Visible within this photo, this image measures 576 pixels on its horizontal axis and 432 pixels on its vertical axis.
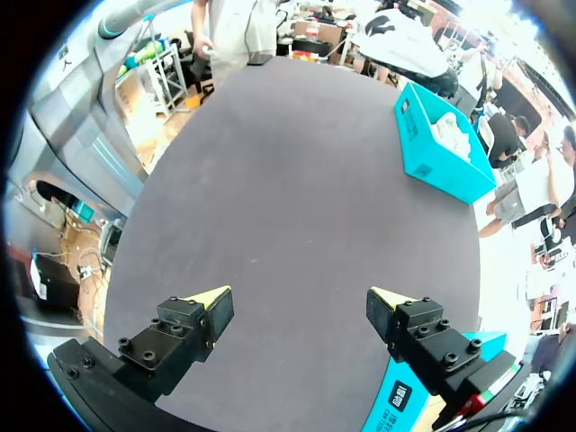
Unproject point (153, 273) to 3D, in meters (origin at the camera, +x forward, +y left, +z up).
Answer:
(0.285, 0.297, -0.104)

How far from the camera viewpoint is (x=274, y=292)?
0.31 metres

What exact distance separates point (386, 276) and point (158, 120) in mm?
2371

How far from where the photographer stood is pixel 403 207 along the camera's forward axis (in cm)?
40.4

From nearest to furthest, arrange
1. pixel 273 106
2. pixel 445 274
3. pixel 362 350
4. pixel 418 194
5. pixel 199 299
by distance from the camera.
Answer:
pixel 199 299 → pixel 362 350 → pixel 445 274 → pixel 418 194 → pixel 273 106

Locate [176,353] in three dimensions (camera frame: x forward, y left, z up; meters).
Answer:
(0.044, 0.044, -0.047)

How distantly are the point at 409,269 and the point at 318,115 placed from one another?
1.539 ft

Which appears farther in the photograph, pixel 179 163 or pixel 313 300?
pixel 179 163

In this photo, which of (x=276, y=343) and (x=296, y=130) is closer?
(x=276, y=343)

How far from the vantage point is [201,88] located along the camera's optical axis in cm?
159.1

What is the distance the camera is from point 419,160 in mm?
390

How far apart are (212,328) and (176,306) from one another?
23 mm

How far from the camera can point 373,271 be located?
1.121 feet

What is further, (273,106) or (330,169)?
(273,106)

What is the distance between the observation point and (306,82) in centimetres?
56.5

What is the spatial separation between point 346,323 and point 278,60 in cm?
100.0

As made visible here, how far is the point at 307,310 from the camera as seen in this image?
304mm

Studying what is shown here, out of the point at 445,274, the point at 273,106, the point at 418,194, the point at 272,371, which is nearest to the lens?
the point at 272,371

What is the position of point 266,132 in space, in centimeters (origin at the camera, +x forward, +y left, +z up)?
(43.9, 8.7, 22.5)

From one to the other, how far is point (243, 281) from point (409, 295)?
33.1 centimetres

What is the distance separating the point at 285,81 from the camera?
1.814 ft

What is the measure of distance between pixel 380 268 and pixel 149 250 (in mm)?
476

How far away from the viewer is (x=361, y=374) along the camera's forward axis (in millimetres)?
262
